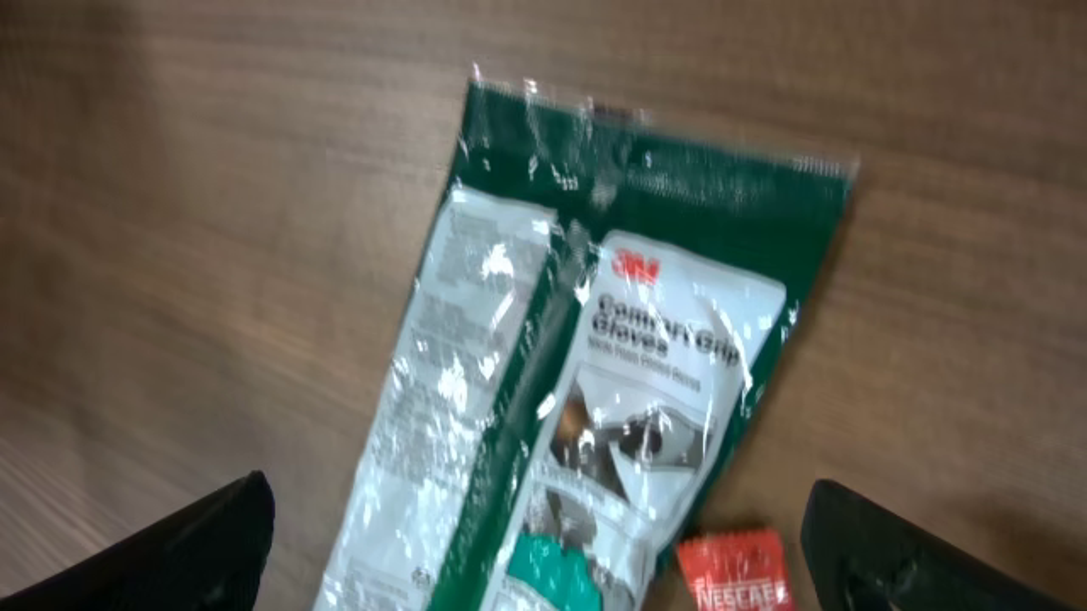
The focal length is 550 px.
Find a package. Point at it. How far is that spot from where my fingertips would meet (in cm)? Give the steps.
Where the fingertips would meet: at (536, 506), depth ≈ 9.5 cm
Package: at (629, 240), depth ≈ 19.1 cm
Ahead = object depth - fingertip depth = 19.1 - 9.5 = 9.6 cm
Right of the fingertips ≈ 3.2 cm
Down from the fingertips ≈ -5.7 cm
Straight-line distance = √(ahead² + right² + down²) = √(9.6² + 3.2² + (-5.7)²) = 11.6 cm
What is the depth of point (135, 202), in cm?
29.9
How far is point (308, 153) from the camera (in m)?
0.258
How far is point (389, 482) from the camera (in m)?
0.222
